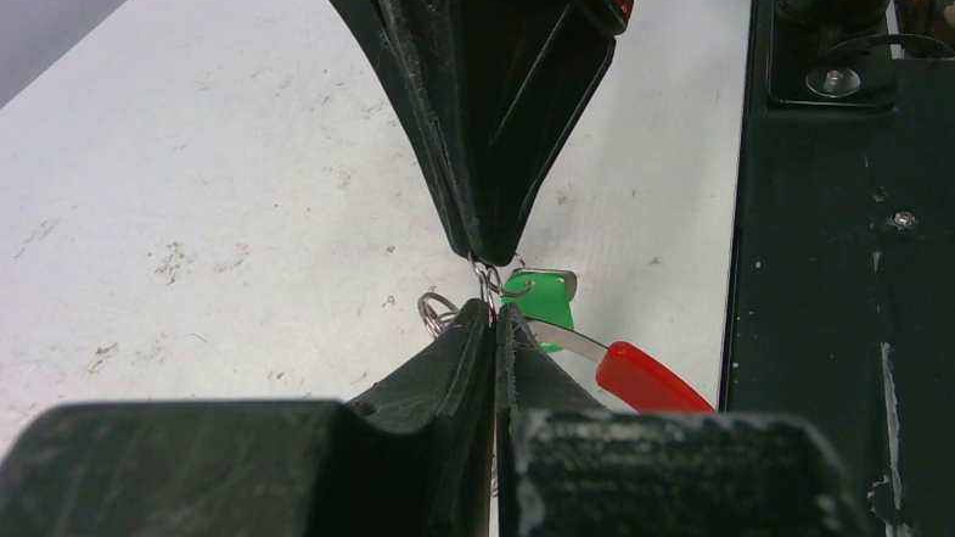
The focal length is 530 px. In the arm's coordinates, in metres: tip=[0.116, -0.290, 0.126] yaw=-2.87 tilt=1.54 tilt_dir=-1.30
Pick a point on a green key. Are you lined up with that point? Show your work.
Green key: at (549, 286)
Spot straight below the gripper: (547, 439)
Offset right in the image ≈ 0.015 m
Offset up in the image ≈ 0.012 m
Image right, in the arm's axes = (cos(yaw), sin(yaw)) = (cos(-2.87), sin(-2.87)) = (-0.963, -0.268)
Image up, in the arm's axes = (-sin(yaw), cos(yaw)) = (0.268, -0.963)
Move = offset right * image right + offset up * image up = 0.015 * (-0.963, -0.268) + 0.012 * (0.268, -0.963) = (-0.011, -0.016) m
New position = tip + move = (0.116, -0.290) + (-0.011, -0.016) = (0.105, -0.306) m
Length of the move = sqrt((-0.011)^2 + (-0.016)^2) = 0.019 m
Lined up (within 0.02 m)? 0.019 < 0.02, so yes
